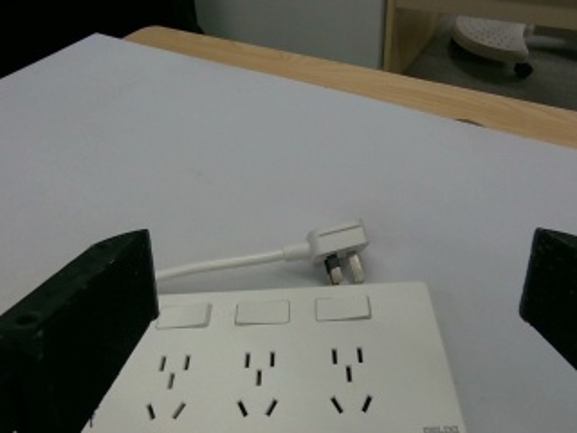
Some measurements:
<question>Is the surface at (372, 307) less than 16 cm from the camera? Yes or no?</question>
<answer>no</answer>
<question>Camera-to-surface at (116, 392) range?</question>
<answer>The depth is 19.4 cm.</answer>
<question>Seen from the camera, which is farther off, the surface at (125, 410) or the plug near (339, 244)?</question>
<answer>Looks like the plug near (339, 244).</answer>
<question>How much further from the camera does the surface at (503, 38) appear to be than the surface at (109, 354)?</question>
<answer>The surface at (503, 38) sits 150.4 cm further back.</answer>
